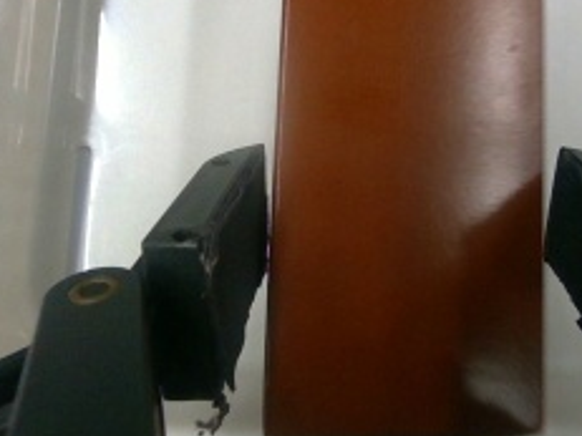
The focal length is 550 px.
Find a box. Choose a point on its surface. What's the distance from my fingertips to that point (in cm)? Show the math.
Where the fingertips would meet: at (397, 205), depth ≈ 11.2 cm
Box: at (401, 13), depth ≈ 8.6 cm
Forward = object depth - fingertip depth = 8.6 - 11.2 = -2.6 cm
Right of the fingertips ≈ -0.1 cm
Down from the fingertips ≈ -3.2 cm
Distance = √(forward² + right² + down²) = √((-2.6)² + (-0.1)² + (-3.2)²) = 4.1 cm
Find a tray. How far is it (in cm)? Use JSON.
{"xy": [11, 112], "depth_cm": 11.9}
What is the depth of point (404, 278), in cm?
8.7
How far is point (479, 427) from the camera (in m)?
0.09
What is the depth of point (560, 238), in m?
0.09
